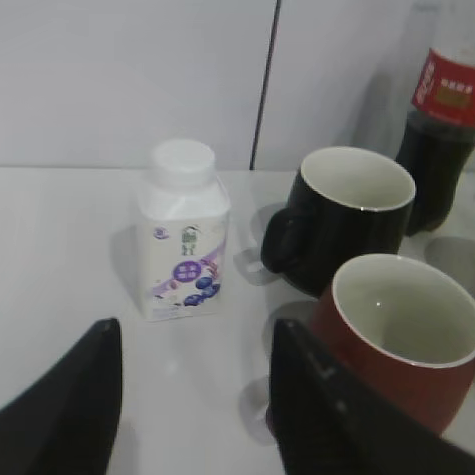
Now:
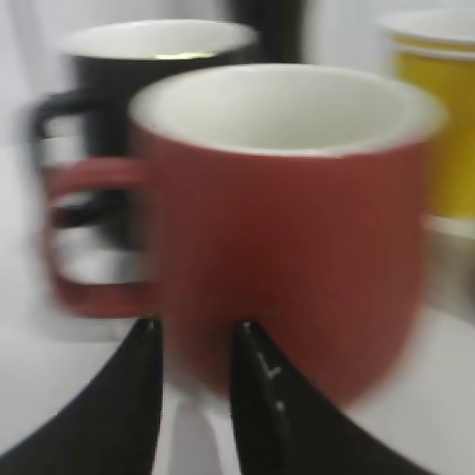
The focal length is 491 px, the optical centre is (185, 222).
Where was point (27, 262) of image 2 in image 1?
[237, 276]
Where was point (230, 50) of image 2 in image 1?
[391, 207]
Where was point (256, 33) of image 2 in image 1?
[415, 159]
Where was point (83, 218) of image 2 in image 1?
[279, 269]
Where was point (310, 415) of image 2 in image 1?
on the gripper
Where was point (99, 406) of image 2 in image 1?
on the gripper
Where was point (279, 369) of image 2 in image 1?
on the gripper
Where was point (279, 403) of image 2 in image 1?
on the gripper
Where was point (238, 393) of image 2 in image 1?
on the gripper
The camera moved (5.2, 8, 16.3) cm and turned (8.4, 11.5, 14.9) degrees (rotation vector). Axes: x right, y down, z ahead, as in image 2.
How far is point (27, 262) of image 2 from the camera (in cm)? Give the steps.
Same point in image 1: (237, 276)
Lens distortion: small
With the camera's turn undone = (237, 276) rotated by (-8.4, -11.5, -14.9) degrees = (161, 347)
Disparity in x = 161 − 27 = 134 px
Pixels from centre = 161 − 185 = -24 px
Depth = (focal length × move right − pixels from centre × move ahead) / disparity = (491 × 5.2 − (-24) × 16.3) / 134 = (2553.2 − (-391.2)) / 134 = 2944.4 / 134 = 22.0 cm
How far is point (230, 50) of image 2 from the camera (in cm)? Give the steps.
Same point in image 1: (391, 207)
Lens distortion: small
With the camera's turn undone = (391, 207) rotated by (-8.4, -11.5, -14.9) degrees = (283, 240)
Disparity in y = 240 − 50 = 190 px
Pixels from centre = 240 − 222 = 18 px
Depth = (focal length × move down − pixels from centre × move ahead) / disparity = (491 × 8 − 18 × 16.3) / 190 = (3928 − 293.4) / 190 = 3634.6 / 190 = 19.1 cm
